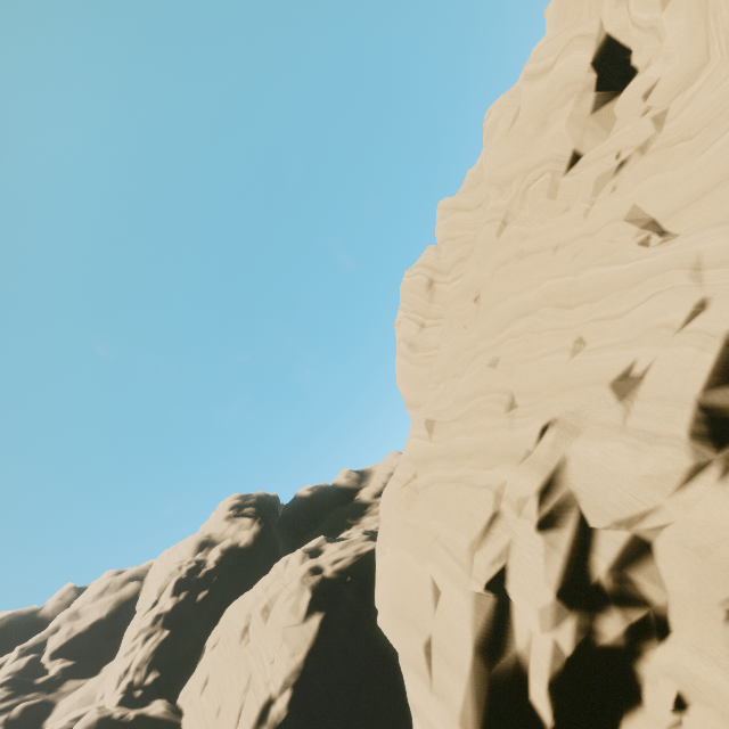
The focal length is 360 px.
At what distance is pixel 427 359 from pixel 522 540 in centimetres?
1438

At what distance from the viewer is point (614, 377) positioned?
8734 mm

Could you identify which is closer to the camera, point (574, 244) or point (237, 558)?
point (574, 244)

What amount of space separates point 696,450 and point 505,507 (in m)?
3.92

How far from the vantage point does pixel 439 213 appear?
2538 centimetres

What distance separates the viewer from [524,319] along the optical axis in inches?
522

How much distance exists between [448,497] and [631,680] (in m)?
5.20

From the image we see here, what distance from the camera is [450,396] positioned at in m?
15.1

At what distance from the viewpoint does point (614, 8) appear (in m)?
13.6

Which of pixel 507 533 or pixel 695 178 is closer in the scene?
pixel 507 533

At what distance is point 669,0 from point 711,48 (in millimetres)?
2412

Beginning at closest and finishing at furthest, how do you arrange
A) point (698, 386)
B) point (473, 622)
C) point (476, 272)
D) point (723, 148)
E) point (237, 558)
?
point (698, 386), point (473, 622), point (723, 148), point (476, 272), point (237, 558)

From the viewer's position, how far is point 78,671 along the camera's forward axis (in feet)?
195

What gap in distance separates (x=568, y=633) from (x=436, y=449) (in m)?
5.73

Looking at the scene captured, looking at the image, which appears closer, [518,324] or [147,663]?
[518,324]

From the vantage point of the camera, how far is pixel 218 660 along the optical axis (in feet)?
158

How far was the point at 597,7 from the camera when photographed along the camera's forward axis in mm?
14164

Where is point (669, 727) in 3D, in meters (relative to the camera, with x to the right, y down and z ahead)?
(6.17, 7.35, 7.39)

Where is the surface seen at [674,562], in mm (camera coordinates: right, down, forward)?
(6164, 3925, 7238)

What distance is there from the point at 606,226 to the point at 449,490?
10434 mm

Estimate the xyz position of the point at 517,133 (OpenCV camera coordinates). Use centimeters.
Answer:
(724, -1090, 1722)

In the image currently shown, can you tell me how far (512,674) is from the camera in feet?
28.2

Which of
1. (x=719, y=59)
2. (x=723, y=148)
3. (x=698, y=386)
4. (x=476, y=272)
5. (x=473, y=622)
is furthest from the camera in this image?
(x=476, y=272)
